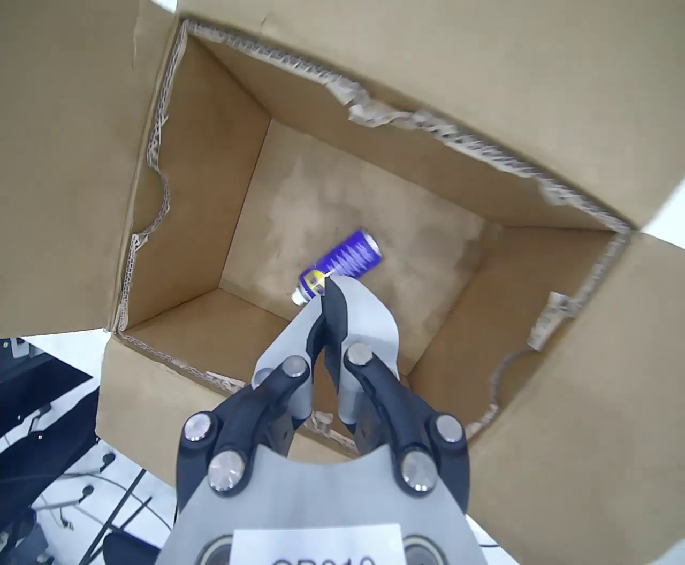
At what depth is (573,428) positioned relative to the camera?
158 mm

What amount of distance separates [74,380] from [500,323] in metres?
1.297

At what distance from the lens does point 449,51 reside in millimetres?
125

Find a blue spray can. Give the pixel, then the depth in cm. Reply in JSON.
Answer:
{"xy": [346, 258], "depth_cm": 27.8}

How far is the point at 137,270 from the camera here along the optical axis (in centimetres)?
20.3

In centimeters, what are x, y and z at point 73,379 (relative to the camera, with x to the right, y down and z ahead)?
(-93.5, 34.3, 86.4)

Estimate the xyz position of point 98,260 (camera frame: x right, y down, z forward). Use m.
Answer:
(-0.170, -0.016, 0.176)

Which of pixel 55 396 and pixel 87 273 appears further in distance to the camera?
pixel 55 396

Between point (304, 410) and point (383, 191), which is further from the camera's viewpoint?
point (383, 191)

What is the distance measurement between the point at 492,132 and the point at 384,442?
162 millimetres

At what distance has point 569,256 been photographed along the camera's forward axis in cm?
17.9

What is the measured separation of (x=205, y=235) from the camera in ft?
0.892

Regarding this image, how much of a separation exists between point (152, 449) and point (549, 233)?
1.313 ft

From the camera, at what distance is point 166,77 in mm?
154

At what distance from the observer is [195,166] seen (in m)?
0.213

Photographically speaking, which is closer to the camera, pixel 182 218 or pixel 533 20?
pixel 533 20

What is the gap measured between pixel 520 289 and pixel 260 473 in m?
0.240

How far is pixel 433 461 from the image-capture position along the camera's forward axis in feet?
0.198
